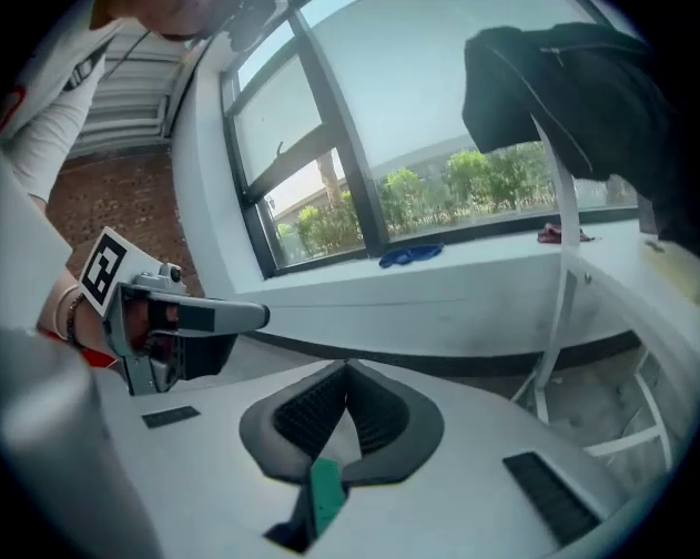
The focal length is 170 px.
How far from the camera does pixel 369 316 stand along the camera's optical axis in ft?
1.79

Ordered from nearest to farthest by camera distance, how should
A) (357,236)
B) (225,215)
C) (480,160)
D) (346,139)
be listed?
1. (480,160)
2. (346,139)
3. (357,236)
4. (225,215)

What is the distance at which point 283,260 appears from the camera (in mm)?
1227

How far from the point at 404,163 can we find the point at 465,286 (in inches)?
22.45

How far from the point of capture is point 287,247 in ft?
3.77

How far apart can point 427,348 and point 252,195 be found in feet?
4.63

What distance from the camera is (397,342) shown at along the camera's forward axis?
1.736ft

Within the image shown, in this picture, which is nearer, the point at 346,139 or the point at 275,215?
the point at 346,139

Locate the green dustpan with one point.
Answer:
(323, 496)

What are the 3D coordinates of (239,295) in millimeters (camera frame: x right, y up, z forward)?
(-765, -115, 1027)

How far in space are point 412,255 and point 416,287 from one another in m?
0.14

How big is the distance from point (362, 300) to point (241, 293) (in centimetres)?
89.3

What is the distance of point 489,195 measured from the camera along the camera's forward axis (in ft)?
1.64

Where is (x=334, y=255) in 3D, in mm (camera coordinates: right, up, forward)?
(-85, 130, 900)

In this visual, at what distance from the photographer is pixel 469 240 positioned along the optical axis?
21.58 inches

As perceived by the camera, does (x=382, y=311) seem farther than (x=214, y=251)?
No

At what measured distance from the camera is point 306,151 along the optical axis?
74.4 cm

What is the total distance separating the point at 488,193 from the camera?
498mm
